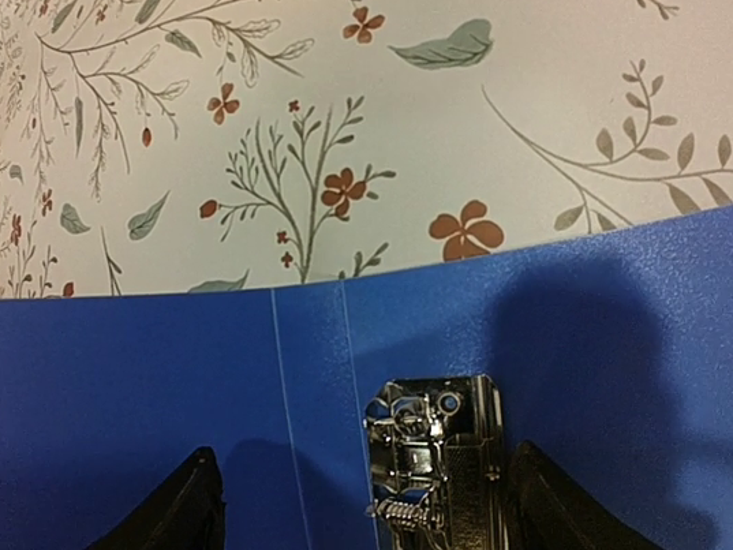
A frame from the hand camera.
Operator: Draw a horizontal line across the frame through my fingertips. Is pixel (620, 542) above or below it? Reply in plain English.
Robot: Pixel (620, 542) appears below the fingertips in the frame.
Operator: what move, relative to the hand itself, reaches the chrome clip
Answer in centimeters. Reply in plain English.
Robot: To touch the chrome clip, the robot must shift its gripper 1.6 centimetres right, 0.3 centimetres up and 0.9 centimetres forward.
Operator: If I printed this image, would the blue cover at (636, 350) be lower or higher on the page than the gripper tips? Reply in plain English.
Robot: The blue cover at (636, 350) is higher in the image.
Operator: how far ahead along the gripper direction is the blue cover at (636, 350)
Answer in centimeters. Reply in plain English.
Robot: To be level with the blue cover, the gripper must still advance 0.5 centimetres.
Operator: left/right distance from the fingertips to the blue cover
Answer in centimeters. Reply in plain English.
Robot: Seen from the wrist camera, the blue cover is offset from the fingertips by 5.9 centimetres right.
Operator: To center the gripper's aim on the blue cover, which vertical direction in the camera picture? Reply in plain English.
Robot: Per the wrist feed, pointing the jaws at the blue cover needs a move up.
